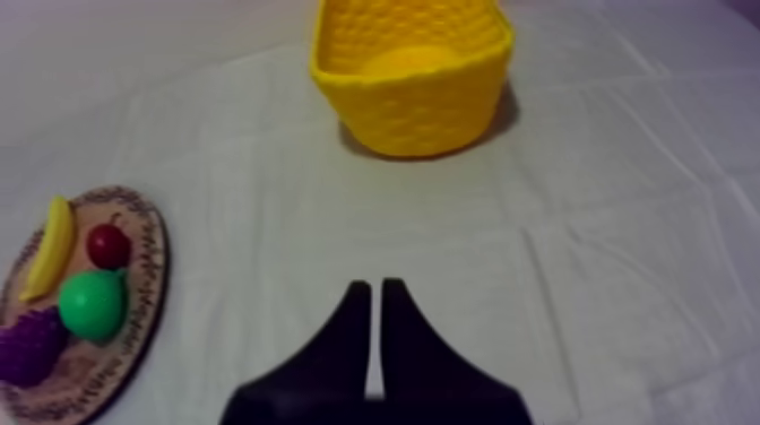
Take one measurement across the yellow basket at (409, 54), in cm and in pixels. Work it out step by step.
Physical span: about 16.0 cm
Edges: (313, 78), (503, 78)
Span in pixels = 503 - 313 = 190 px
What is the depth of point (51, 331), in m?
0.339
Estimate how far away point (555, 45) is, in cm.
50.5
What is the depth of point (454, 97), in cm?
35.0
